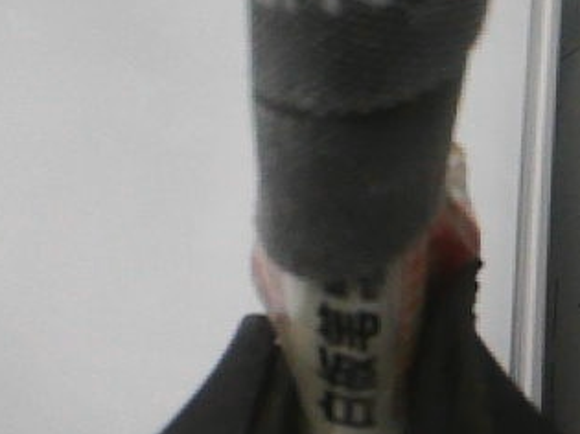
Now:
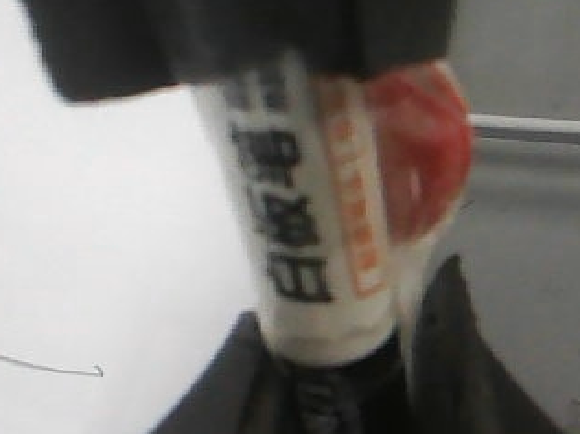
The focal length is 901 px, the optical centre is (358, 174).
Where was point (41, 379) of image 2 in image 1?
hidden
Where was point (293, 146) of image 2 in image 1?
moved
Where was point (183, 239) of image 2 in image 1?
hidden
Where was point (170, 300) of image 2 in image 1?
hidden
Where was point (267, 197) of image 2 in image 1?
moved
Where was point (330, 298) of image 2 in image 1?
moved
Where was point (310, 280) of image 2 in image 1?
moved
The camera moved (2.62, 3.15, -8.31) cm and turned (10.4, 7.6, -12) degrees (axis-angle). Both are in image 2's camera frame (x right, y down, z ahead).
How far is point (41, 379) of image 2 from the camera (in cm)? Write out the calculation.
Same point in image 1: hidden, so can't triangulate
Estimated depth ~ 37.9 cm
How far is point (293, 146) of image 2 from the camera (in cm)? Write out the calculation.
Same point in image 1: it moved, so can't triangulate
Estimated depth ~ 8.4 cm
